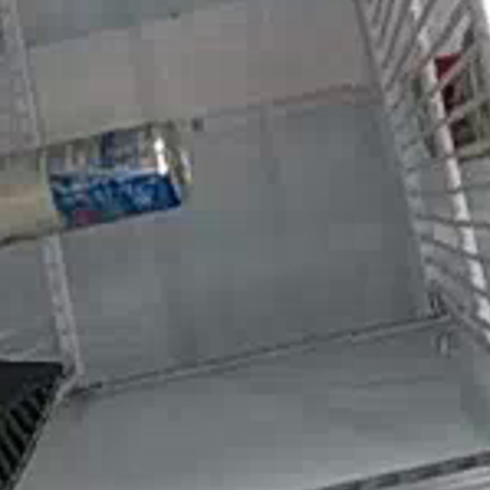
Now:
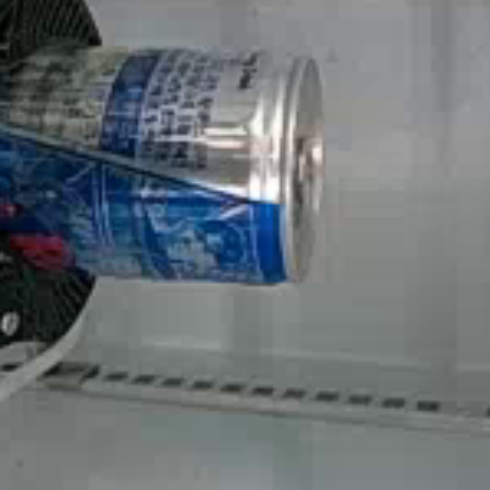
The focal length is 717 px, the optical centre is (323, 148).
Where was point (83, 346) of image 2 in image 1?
[84, 382]
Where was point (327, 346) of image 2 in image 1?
[238, 342]
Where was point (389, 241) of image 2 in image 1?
[262, 269]
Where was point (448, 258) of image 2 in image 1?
[296, 270]
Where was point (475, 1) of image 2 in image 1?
[281, 130]
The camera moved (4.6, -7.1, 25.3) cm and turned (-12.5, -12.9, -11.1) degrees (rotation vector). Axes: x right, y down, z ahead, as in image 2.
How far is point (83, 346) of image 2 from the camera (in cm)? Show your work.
In image 1: (84, 382)
Lens distortion: small
Corrected for the turn = (84, 382) rotated by (12.5, 12.9, 11.1) degrees = (237, 181)
Shift in y = 181 - 346 = -165 px
Pixels from centre = 181 - 148 = 33 px
Depth = (focal length * move down - pixels from centre * move ahead) / shift = (717 * (-7.1) - 33 * 25.3) / (-165) = (-5090.7 - 834.9) / (-165) = -5925.6 / (-165) = 35.9 cm
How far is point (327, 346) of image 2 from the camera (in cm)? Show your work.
In image 1: (238, 342)
Lens distortion: small
Corrected for the turn = (238, 342) rotated by (12.5, 12.9, 11.1) degrees = (380, 177)
Shift in y = 177 - 346 = -169 px
Pixels from centre = 177 - 148 = 29 px
Depth = (focal length * move down - pixels from centre * move ahead) / shift = (717 * (-7.1) - 29 * 25.3) / (-169) = (-5090.7 - 733.7) / (-169) = -5824.4 / (-169) = 34.5 cm
